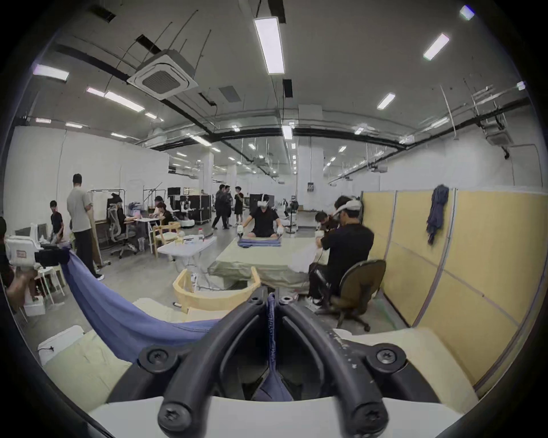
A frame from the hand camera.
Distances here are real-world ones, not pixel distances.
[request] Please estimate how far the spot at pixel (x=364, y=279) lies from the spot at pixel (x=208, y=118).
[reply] It's about 8.35 m.
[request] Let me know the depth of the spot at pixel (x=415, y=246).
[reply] The spot at pixel (x=415, y=246) sits about 1.21 m away.
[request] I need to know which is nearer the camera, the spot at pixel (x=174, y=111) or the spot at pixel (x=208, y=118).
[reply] The spot at pixel (x=174, y=111), by the look of it.
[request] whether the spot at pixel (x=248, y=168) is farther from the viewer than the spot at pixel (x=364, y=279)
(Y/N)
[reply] Y
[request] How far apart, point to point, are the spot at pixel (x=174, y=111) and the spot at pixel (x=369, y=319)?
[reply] The distance is about 8.84 m.
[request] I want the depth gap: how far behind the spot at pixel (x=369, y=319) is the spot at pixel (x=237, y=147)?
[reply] The spot at pixel (x=237, y=147) is 6.22 m farther back.
